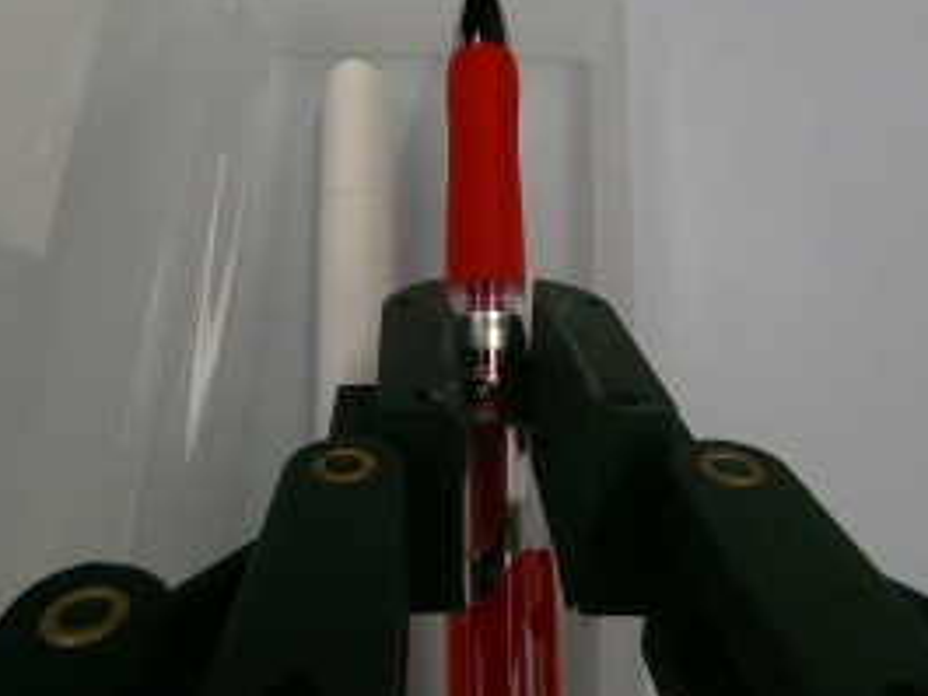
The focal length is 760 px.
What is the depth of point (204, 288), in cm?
14.4
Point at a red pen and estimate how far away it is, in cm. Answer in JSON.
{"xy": [485, 173], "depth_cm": 9.5}
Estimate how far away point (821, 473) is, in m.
0.13
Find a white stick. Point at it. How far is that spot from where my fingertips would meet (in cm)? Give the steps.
Where the fingertips would meet: at (488, 344), depth ≈ 11.4 cm
White stick: at (355, 225), depth ≈ 13.4 cm
Forward = object depth - fingertip depth = 13.4 - 11.4 = 2.0 cm
Right of the fingertips ≈ -2.2 cm
Down from the fingertips ≈ -2.0 cm
Distance = sqrt(forward^2 + right^2 + down^2) = sqrt(2.0^2 + (-2.2)^2 + (-2.0)^2) = 3.6 cm
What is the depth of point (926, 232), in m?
0.14
